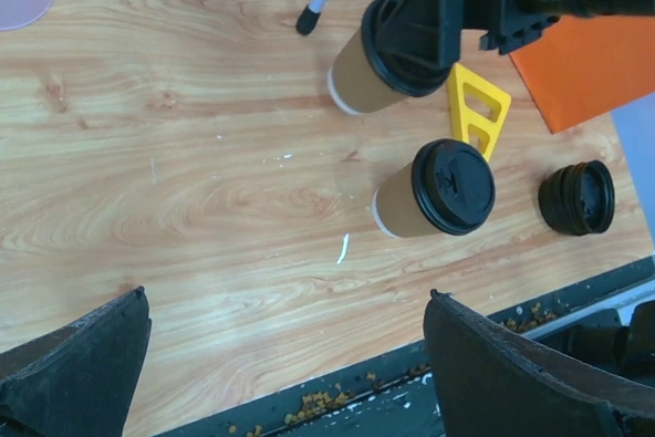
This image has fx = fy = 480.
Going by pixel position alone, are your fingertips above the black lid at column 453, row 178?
No.
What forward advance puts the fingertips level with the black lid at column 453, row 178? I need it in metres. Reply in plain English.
Measured along the approach axis, the fingertips are short of the black lid at column 453, row 178 by 0.233 m.
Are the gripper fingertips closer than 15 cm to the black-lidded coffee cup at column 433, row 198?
no
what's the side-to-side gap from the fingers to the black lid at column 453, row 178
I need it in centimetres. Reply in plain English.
The sideways correction needed to align the end effector with the black lid at column 453, row 178 is 14.5 cm to the right.
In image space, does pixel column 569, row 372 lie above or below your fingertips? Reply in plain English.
Pixel column 569, row 372 appears below the fingertips in the image.
